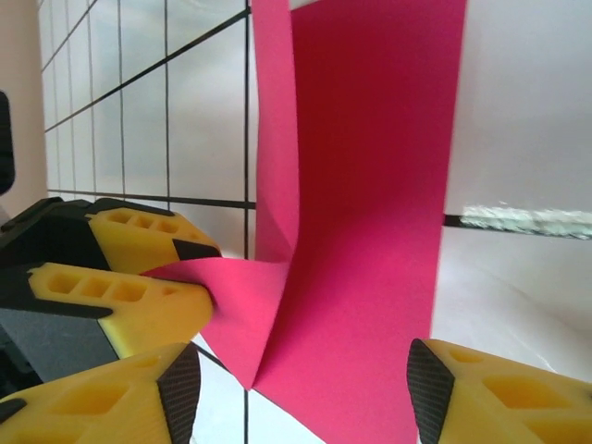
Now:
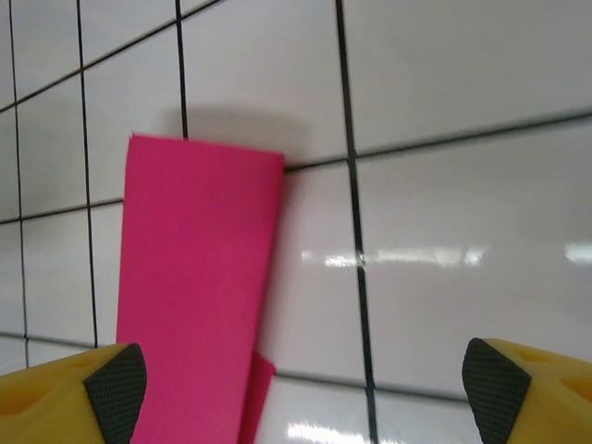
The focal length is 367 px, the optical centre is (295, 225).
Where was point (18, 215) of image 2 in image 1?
[119, 82]
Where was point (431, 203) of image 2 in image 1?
out of view
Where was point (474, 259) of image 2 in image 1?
out of view
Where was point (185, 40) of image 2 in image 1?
out of view
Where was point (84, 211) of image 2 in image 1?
[163, 65]
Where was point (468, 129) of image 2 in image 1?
out of view
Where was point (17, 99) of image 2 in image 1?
out of view
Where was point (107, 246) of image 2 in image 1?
[179, 96]
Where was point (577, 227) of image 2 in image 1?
out of view
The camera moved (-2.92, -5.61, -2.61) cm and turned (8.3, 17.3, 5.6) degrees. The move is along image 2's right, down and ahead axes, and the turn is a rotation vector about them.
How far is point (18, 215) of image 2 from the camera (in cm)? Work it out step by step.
Match in image 1: (119, 82)
Lens distortion: small
Corrected for the turn = (119, 82) rotated by (-8.3, -17.3, -5.6) degrees = (-47, 142)
Parallax in y = 142 - 215 = -73 px
Pixels from centre = 142 - 225 = -83 px
Depth = (focal length * move down - pixels from centre * move ahead) / parallax = (367 * (-5.61) - (-83) * (-2.61)) / (-73) = (-2058.87 - 216.63) / (-73) = -2275.5 / (-73) = 31.2 cm
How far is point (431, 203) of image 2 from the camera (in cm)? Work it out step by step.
Match in image 1: out of view, so can't triangulate
Estimated depth ~ 14.4 cm
